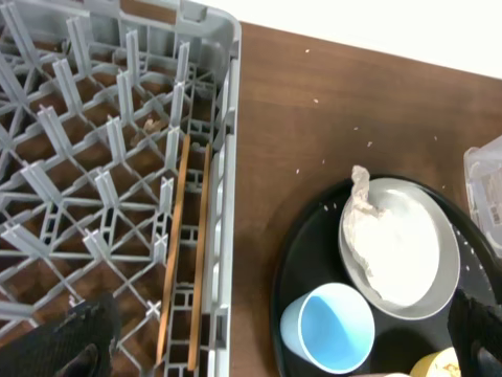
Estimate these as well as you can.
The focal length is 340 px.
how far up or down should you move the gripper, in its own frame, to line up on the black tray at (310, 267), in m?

Down by 0.195 metres

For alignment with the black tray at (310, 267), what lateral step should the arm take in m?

Right by 0.029 metres

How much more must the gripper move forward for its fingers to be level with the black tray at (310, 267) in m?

~0.258 metres

